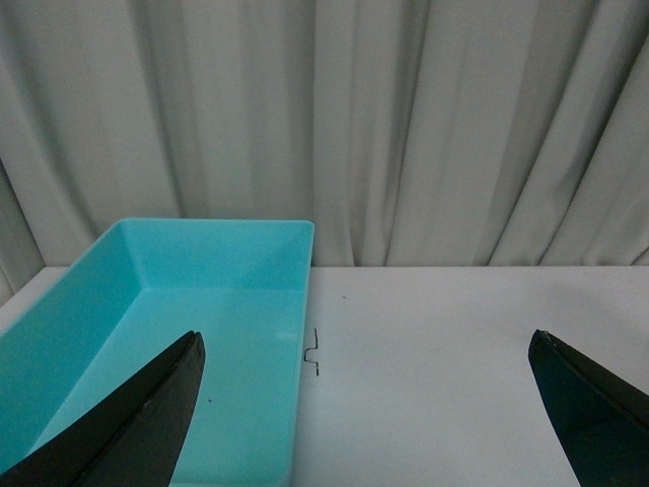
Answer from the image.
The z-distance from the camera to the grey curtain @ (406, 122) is 48.6 centimeters.
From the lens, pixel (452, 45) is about 41.4 centimeters away.
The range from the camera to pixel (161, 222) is 49.7 centimeters.
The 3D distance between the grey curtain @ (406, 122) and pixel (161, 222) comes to 32.2 centimeters.
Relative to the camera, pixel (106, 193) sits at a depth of 52.8 centimeters.
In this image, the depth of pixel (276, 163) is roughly 50.2 centimeters.
